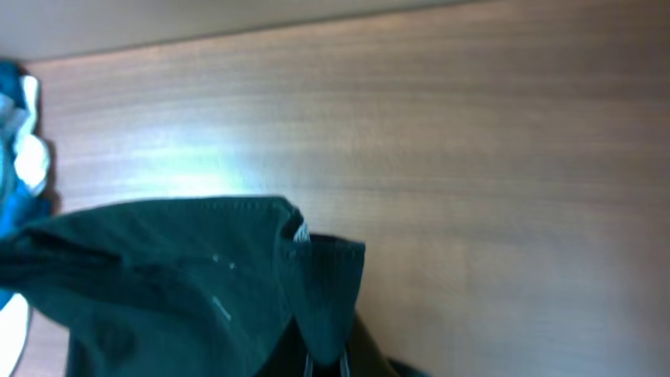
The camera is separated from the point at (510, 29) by 15.7 in.
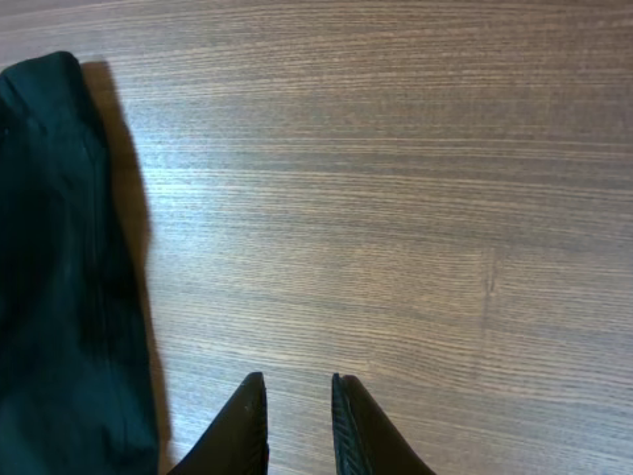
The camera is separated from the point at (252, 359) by 13.3 in.
